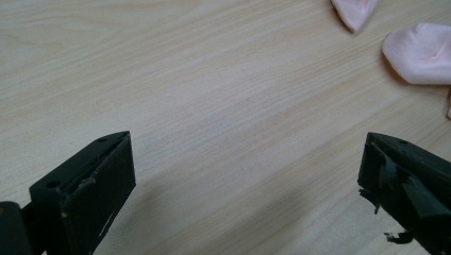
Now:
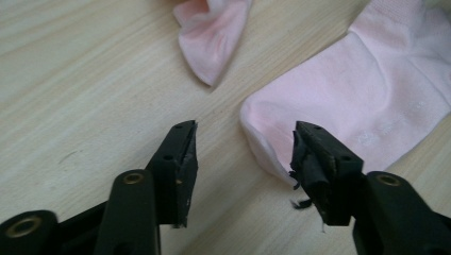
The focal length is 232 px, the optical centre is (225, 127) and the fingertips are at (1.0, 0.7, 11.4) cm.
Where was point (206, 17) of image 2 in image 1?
out of view
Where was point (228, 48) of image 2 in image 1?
[372, 6]
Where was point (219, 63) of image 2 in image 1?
[366, 15]
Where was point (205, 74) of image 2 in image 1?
[354, 22]
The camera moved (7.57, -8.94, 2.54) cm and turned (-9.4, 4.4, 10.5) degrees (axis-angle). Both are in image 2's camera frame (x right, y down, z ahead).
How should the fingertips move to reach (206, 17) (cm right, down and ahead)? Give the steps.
Match in image 1: out of view, so can't triangulate
Depth ~ 13.5 cm
Right of the camera = (x - centre x) * depth / focal length = (206 - 225) * 13.5 / 232 = -1.1 cm
Down from the camera = (y - centre y) * depth / focal length = (17 - 127) * 13.5 / 232 = -6.4 cm
From the fingertips = (right, down, depth) - fingertips = (-1.1, -6.4, 13.5) - (1.0, 0.7, 11.4) = (-2.1, -7.1, 2.1) cm
Would closing now pinch that exact spot? no
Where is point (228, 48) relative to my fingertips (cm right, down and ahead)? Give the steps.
Match in image 1: (372, 6)
Lens distortion: small
With the camera's turn undone = (372, 6) rotated by (9.4, -4.4, -10.5) degrees = (334, -67)
Shift in y = -67 - 48 = -115 px
Pixels from centre = -67 - 127 = -194 px
Depth = (focal length * move down - pixels from centre * move ahead) / shift = (232 * (-8.94) - (-194) * 2.54) / (-115) = (-2074.08 - (-492.76)) / (-115) = -1581.32 / (-115) = 13.8 cm
Right of the camera = (x - centre x) * depth / focal length = (228 - 225) * 13.8 / 232 = 0.2 cm
Down from the camera = (y - centre y) * depth / focal length = (48 - 127) * 13.8 / 232 = -4.7 cm
From the fingertips = (right, down, depth) - fingertips = (0.2, -4.7, 13.8) - (1.0, 0.7, 11.4) = (-0.8, -5.4, 2.4) cm
Would closing now pinch that exact spot? no
